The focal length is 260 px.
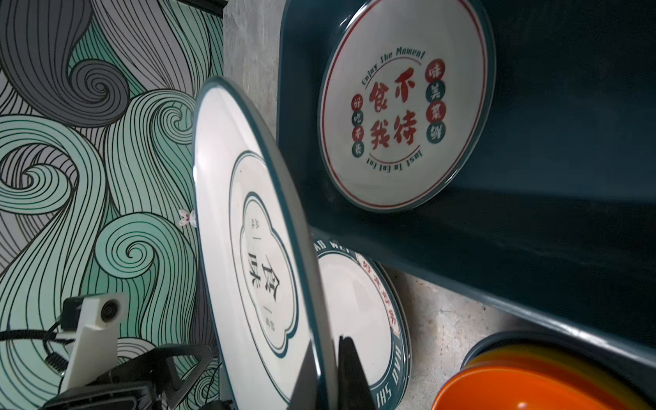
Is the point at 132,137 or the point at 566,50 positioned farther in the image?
the point at 132,137

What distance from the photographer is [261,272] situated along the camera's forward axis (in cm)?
16.0

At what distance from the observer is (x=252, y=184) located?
139 mm

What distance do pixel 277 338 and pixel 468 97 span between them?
0.662 ft

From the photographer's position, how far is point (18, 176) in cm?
47.9

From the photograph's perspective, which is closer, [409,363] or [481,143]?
[481,143]

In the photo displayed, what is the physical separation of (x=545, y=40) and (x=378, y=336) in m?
0.29

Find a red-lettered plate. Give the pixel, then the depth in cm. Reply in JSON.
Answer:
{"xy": [402, 104], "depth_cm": 24.7}

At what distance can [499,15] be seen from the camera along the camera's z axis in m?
0.20

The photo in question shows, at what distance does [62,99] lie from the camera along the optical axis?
50.2 cm

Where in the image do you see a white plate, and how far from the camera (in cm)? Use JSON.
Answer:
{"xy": [257, 254], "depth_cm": 15.9}

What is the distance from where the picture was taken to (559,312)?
0.426 feet

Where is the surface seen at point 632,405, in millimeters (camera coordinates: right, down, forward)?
(139, 86, 119)

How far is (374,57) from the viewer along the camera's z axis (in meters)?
0.27

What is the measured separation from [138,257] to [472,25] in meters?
0.73

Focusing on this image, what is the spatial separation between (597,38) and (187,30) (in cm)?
74.3

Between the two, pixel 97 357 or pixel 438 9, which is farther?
pixel 97 357

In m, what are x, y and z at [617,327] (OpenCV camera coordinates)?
(0.130, 0.052, 0.118)

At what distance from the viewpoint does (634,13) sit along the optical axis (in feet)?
0.48
